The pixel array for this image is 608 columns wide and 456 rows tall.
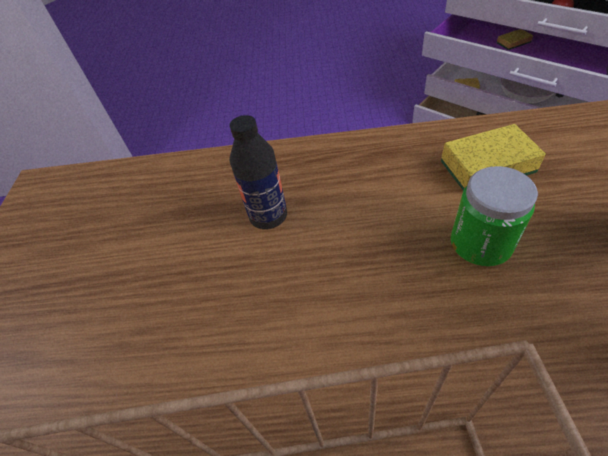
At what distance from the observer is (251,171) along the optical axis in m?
0.465

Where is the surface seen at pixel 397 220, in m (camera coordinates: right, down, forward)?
(0.125, -0.010, 0.533)

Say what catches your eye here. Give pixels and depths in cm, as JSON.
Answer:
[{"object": "sponge", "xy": [491, 153], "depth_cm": 54.1}, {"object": "bottle", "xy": [257, 175], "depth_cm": 47.1}, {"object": "jar", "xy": [493, 215], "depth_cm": 40.7}]

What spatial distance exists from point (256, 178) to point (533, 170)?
383mm

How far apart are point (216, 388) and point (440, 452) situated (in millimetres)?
225

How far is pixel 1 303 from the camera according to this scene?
521mm

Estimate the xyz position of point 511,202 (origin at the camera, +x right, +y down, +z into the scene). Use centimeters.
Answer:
(21.0, -2.6, 40.3)

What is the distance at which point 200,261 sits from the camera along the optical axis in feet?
1.730

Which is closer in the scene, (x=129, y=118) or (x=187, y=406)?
(x=187, y=406)

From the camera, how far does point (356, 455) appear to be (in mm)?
367

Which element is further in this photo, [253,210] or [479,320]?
[253,210]

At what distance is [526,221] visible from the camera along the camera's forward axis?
41.3 cm

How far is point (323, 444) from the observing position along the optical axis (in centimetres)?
36.3

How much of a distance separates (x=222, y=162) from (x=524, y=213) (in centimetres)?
44.2

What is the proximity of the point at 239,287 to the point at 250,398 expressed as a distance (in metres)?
0.266

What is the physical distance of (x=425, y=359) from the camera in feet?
0.772

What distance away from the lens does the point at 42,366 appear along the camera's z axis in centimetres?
45.8

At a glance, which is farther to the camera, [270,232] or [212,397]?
[270,232]
